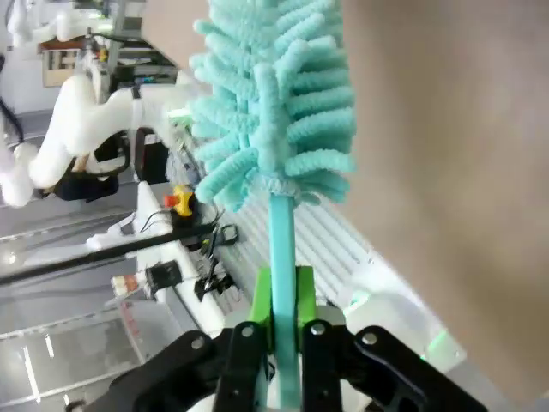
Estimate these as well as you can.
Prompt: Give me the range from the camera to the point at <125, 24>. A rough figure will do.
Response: 175 cm.

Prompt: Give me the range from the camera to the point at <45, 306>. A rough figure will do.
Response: 233 cm.

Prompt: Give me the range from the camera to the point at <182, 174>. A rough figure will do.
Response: 101 cm.

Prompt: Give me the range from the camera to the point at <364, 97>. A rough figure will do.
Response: 30 cm.

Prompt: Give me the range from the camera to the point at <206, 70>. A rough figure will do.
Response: 12 cm.

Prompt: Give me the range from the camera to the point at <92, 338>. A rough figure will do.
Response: 234 cm.

